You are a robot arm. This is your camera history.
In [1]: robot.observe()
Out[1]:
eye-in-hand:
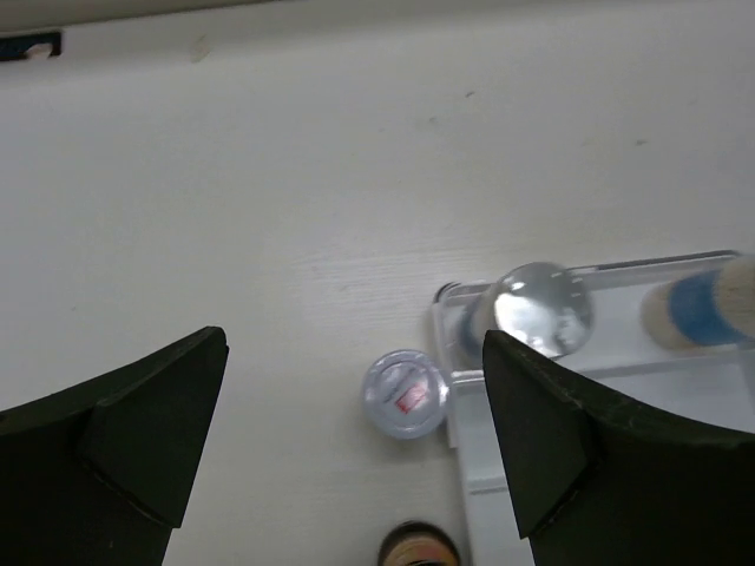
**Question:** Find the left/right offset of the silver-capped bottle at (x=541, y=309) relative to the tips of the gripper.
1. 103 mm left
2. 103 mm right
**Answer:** 2

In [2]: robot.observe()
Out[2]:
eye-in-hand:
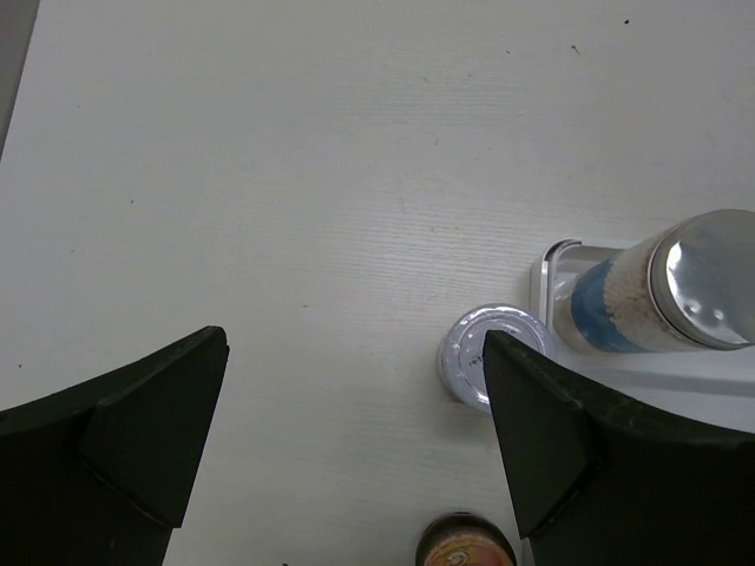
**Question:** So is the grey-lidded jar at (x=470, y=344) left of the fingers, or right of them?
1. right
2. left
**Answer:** 1

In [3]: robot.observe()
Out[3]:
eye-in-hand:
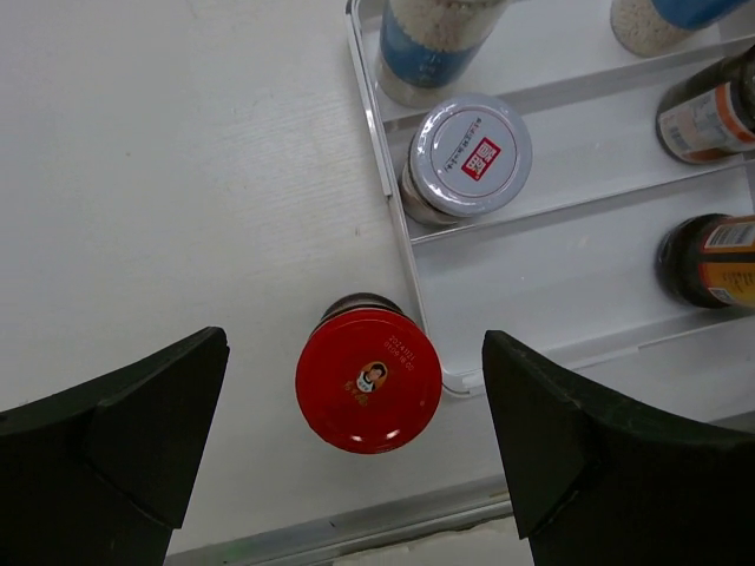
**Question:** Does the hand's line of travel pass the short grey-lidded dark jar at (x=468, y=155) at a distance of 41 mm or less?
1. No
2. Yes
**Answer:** 1

